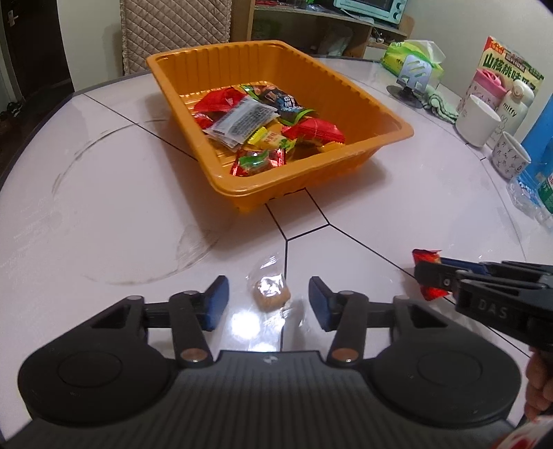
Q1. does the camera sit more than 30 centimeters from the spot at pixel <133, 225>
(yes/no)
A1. no

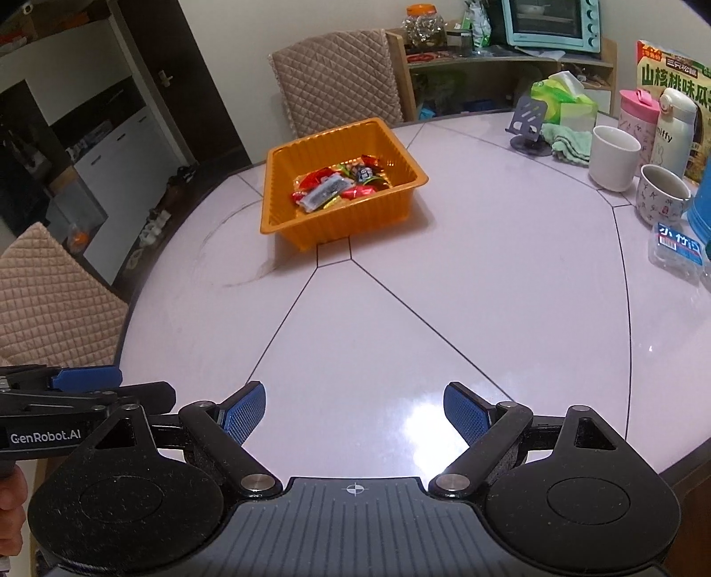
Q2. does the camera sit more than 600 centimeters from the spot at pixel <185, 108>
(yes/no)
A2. no

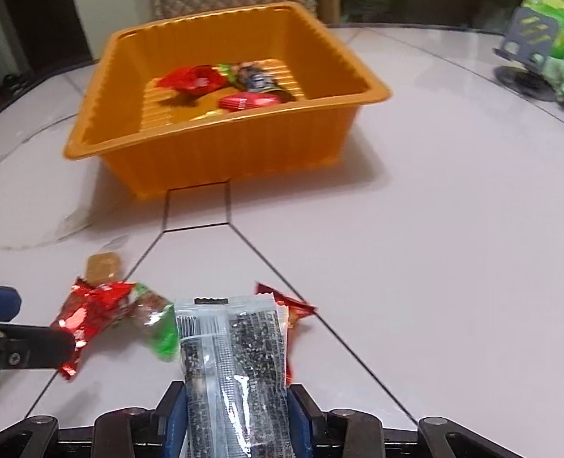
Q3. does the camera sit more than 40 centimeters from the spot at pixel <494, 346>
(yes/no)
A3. no

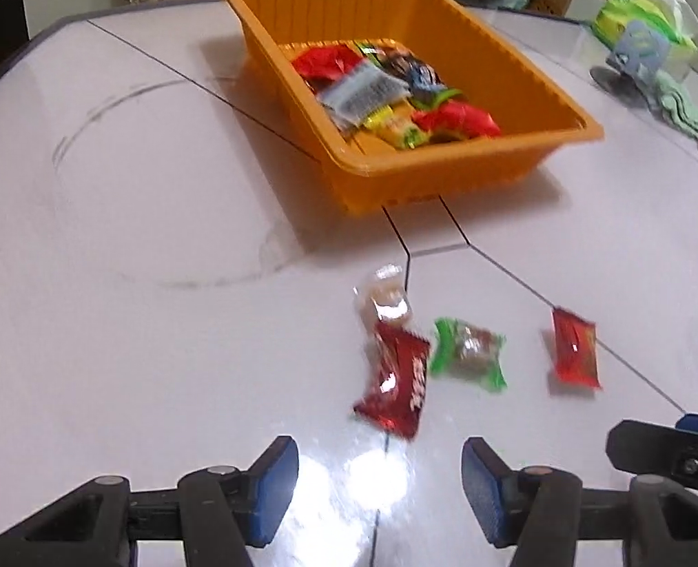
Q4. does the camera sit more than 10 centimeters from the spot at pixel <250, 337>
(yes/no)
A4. yes

